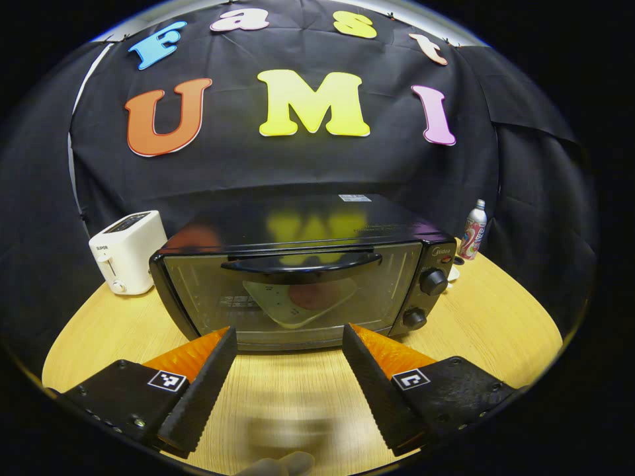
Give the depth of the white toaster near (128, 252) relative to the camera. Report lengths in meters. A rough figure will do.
Around 0.27m

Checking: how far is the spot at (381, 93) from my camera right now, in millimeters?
Around 518mm

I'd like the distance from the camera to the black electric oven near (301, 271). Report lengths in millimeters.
Around 147mm

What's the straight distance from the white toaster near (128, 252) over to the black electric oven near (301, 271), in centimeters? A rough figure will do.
Around 35cm

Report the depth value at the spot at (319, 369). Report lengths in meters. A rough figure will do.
Around 0.22m

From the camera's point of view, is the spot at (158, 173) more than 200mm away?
Yep

